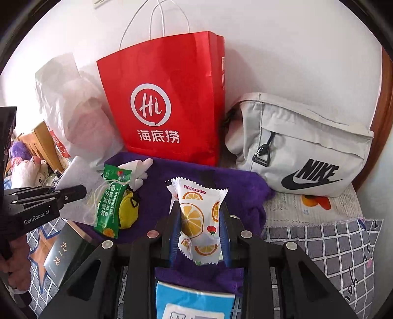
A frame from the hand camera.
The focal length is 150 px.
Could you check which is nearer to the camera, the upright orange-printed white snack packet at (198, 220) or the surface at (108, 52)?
The nearer one is the upright orange-printed white snack packet at (198, 220).

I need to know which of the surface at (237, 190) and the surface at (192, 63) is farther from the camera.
The surface at (237, 190), by depth.

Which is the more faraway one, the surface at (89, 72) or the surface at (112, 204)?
The surface at (89, 72) is deeper.

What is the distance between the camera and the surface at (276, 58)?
Roughly 22.8 cm.

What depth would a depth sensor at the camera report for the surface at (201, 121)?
24.6 cm from the camera.

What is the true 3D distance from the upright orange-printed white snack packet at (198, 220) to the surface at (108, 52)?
About 46.0 cm.

